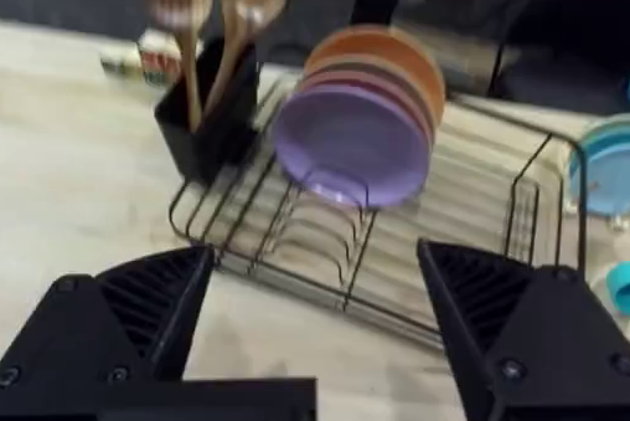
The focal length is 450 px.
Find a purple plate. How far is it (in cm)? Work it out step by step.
Position in the image: (351, 143)
Edges: (278, 113), (424, 179)
Apparent span = √((424 - 278)² + (179 - 113)²) = 160 px
True span ≈ 17.3 cm
Distance from the camera = focal length × true span / apparent span = 450 × 17.3 / 160 = 48.7 cm
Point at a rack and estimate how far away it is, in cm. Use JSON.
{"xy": [324, 251], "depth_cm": 54.2}
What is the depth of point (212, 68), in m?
0.540
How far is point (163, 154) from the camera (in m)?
0.590
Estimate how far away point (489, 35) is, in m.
2.235
